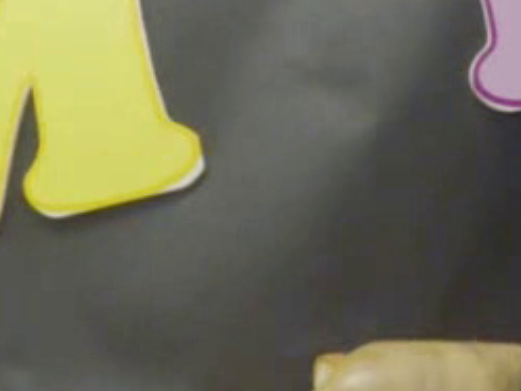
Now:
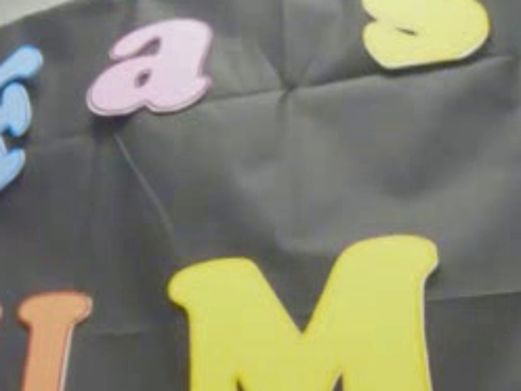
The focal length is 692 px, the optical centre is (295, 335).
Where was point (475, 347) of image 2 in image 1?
[222, 29]
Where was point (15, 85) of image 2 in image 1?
out of view
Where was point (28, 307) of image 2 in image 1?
out of view
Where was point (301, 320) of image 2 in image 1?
out of view
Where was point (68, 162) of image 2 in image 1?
out of view
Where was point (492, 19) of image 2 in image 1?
out of view
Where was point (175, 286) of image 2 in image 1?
out of view
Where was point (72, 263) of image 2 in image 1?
out of view
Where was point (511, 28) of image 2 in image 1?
out of view
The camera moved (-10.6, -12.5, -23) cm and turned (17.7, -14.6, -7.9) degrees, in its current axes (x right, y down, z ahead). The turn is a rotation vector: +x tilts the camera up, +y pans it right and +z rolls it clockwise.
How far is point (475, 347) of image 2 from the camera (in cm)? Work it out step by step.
In image 1: (222, 29)
Lens distortion: too large to triangulate
Estimated depth ≈ 76.9 cm
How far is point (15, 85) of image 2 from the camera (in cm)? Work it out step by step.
In image 1: out of view, so can't triangulate
Estimated depth ≈ 119.1 cm
